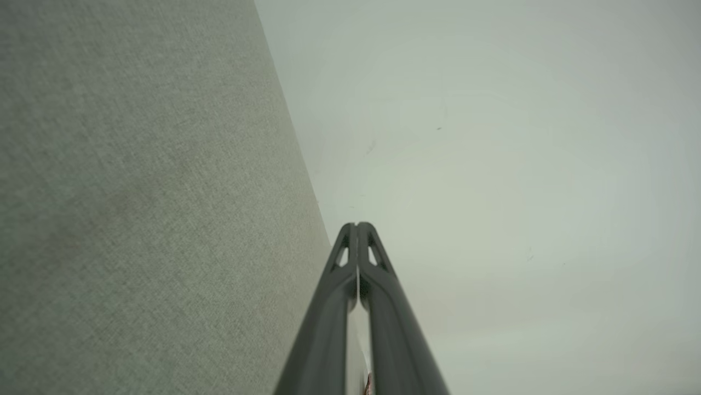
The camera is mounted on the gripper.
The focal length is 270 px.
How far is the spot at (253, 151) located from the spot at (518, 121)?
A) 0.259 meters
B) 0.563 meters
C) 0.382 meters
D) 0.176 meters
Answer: B
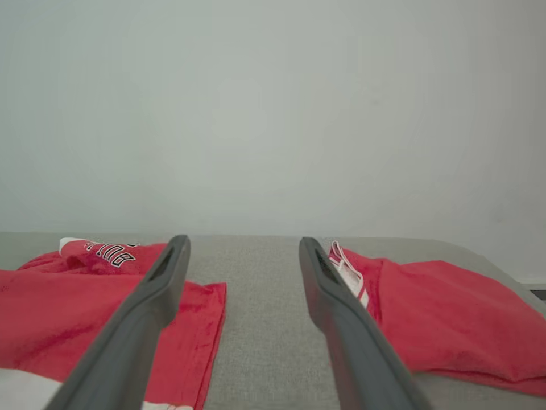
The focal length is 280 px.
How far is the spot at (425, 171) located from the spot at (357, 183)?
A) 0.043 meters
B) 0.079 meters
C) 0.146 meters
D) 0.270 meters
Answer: C
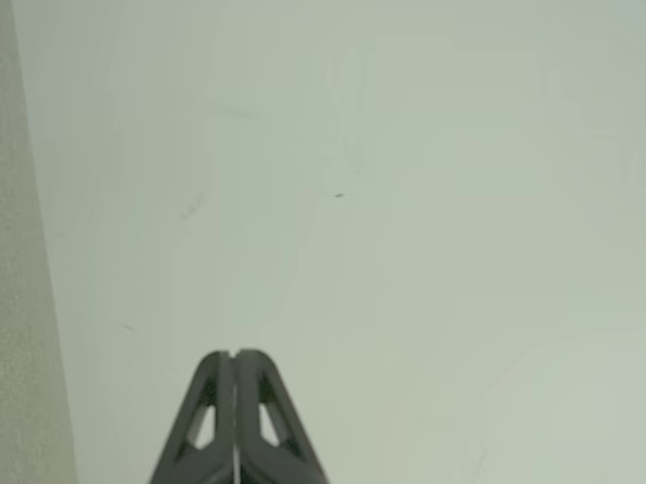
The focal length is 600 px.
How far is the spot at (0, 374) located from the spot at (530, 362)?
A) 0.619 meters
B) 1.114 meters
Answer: A
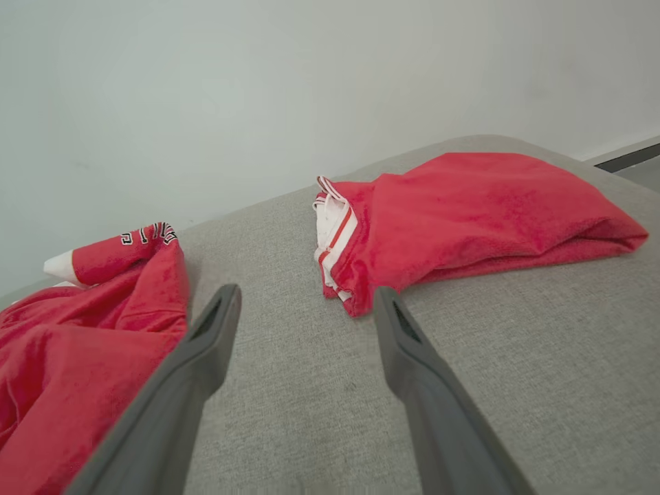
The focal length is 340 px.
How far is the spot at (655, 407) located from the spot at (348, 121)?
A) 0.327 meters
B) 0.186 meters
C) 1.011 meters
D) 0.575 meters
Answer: D
